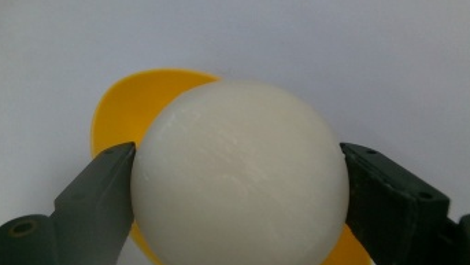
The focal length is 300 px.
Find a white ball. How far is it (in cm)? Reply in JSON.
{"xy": [240, 176], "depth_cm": 7.1}
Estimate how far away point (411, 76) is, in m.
0.183
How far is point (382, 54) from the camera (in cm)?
19.1
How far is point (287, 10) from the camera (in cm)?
21.2
